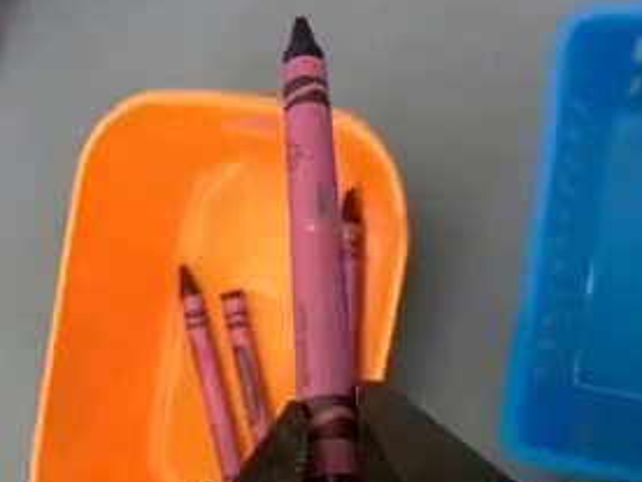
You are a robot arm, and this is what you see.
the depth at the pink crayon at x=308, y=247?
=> The pink crayon at x=308, y=247 sits about 4.5 inches away.
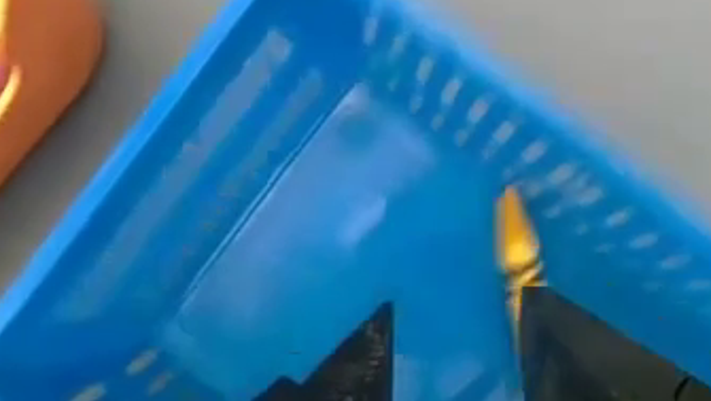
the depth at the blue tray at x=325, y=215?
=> The blue tray at x=325, y=215 sits about 7.1 inches away.
